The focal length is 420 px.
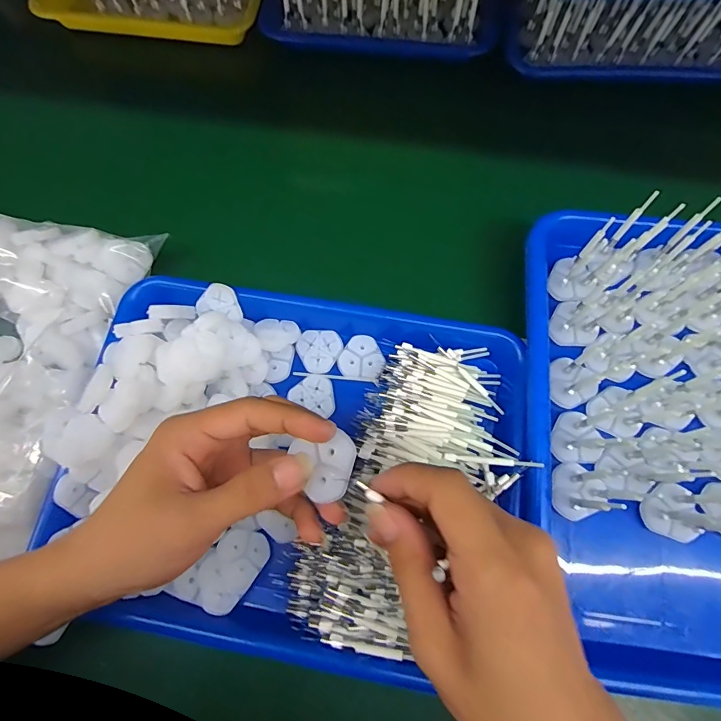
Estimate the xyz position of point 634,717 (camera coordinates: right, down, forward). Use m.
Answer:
(0.178, 0.231, 0.274)

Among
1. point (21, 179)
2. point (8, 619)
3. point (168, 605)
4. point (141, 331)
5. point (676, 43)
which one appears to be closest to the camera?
point (8, 619)

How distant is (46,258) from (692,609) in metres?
0.56

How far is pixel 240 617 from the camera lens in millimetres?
287

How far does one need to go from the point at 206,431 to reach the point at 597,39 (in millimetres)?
540

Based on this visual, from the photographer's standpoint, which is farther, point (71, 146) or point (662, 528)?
point (71, 146)

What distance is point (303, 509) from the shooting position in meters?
0.23

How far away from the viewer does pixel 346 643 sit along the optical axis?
0.876 feet

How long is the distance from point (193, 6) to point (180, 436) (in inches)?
19.80

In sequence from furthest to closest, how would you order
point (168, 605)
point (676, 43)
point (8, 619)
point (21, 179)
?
point (21, 179) > point (676, 43) > point (168, 605) > point (8, 619)

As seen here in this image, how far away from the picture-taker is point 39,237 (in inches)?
14.55

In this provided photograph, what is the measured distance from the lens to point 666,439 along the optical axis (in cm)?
29.7

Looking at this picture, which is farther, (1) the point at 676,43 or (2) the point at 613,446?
(1) the point at 676,43

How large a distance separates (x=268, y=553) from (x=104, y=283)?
0.25m

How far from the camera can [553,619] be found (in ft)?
0.51

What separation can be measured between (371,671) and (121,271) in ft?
1.15

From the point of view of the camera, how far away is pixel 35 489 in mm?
296

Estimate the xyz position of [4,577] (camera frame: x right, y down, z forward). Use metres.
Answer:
(-0.178, 0.109, 0.212)

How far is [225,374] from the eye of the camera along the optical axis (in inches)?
13.01

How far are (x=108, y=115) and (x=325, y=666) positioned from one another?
0.72 m

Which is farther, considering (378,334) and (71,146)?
(71,146)

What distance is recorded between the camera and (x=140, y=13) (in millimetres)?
470

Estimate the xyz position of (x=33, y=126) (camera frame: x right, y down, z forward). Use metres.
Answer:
(-0.444, -0.318, 0.574)
